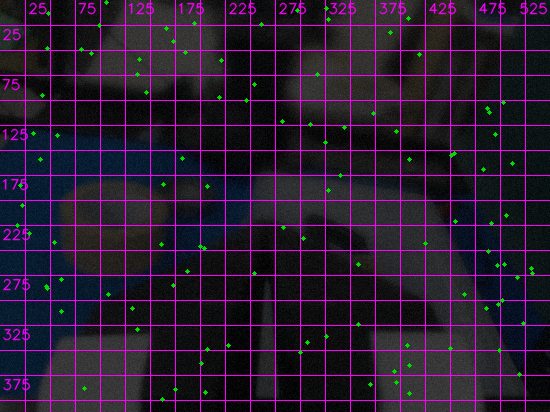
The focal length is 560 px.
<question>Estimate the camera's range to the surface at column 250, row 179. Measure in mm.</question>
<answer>737</answer>
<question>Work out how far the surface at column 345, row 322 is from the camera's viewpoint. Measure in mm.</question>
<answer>83</answer>
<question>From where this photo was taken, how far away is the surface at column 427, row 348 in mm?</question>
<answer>78</answer>
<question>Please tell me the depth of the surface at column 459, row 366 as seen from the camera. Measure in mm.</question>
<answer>78</answer>
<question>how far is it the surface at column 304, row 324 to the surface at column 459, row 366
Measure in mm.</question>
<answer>22</answer>
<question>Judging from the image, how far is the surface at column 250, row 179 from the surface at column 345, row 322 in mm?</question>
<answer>658</answer>
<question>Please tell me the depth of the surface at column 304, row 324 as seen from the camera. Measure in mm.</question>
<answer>83</answer>
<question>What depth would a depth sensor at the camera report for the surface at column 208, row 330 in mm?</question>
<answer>82</answer>
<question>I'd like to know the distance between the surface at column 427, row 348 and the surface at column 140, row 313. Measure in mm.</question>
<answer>43</answer>
